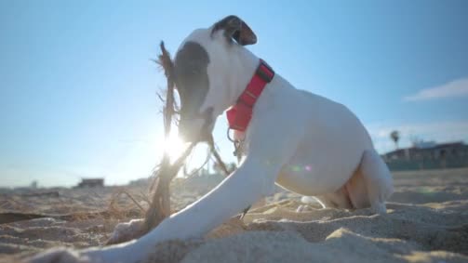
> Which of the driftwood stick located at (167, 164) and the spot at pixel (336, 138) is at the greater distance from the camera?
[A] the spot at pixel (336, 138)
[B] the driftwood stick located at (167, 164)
[A] the spot at pixel (336, 138)
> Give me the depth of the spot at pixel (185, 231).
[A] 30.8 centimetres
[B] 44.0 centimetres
[B] 44.0 centimetres
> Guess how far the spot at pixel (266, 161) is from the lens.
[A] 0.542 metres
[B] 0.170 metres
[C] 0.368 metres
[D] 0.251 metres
[A] 0.542 metres
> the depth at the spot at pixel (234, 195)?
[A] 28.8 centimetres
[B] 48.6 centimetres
[B] 48.6 centimetres
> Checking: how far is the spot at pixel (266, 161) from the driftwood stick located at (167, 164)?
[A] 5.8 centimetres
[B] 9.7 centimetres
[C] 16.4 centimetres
[C] 16.4 centimetres
